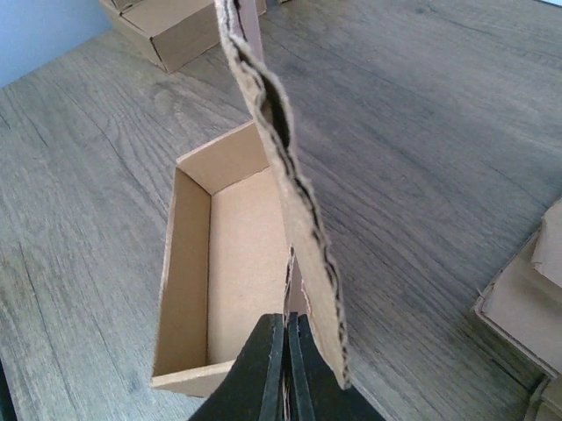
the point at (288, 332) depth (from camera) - 8.3 cm.
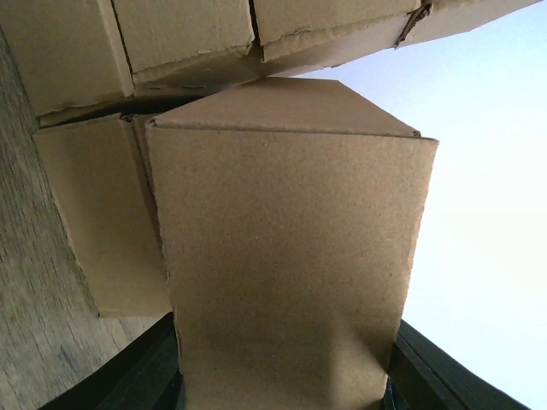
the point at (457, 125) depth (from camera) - 47.0 cm.
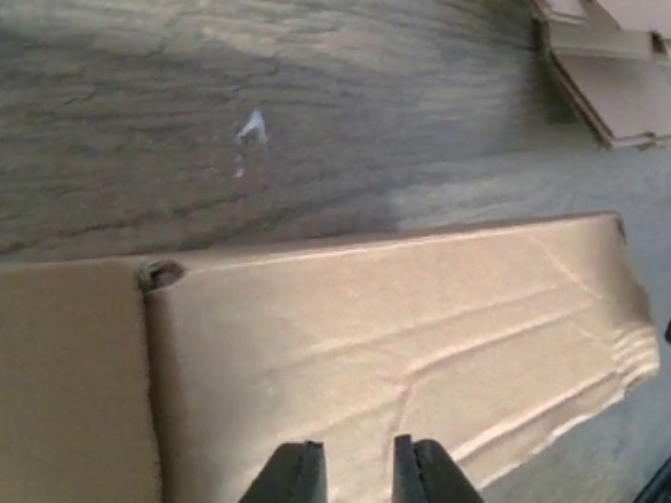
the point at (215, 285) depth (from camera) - 10.4 cm.
